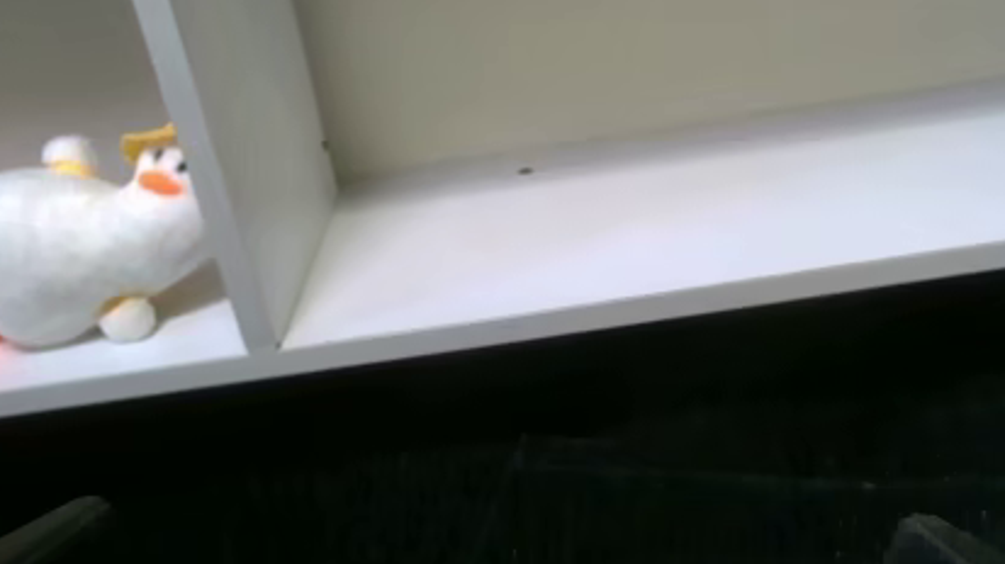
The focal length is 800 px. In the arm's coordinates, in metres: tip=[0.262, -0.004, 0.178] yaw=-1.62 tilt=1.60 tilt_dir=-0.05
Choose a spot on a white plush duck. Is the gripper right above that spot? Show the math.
White plush duck: at (66, 244)
Going straight down, the gripper lands: below the picture
Gap right in the picture ≈ -0.198 m
Gap up in the picture ≈ 0.226 m
Picture right, in the arm's axes = (cos(yaw), sin(yaw)) = (cos(-1.62), sin(-1.62)) = (-0.049, -0.999)
Picture up, in the arm's axes = (-sin(yaw), cos(yaw)) = (0.999, -0.049)
Move = gap right * picture right + gap up * picture up = -0.198 * (-0.049, -0.999) + 0.226 * (0.999, -0.049) = (0.235, 0.187) m
Target = tip + move = (0.262, -0.004) + (0.235, 0.187) = (0.497, 0.183) m
Length of the move = sqrt(0.235^2 + 0.187^2) = 0.300 m
Lined up (within 0.02 m)? 0.300 >= 0.02, so no
